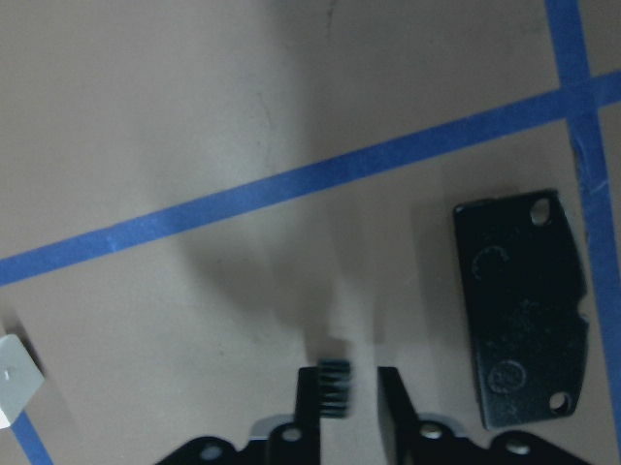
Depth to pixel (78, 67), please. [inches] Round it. 6 inches
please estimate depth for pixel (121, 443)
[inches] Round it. 7 inches
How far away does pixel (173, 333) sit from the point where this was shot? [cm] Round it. 18 centimeters
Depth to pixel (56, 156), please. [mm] 159 millimeters
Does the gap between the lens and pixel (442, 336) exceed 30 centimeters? no
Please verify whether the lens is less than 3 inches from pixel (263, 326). no
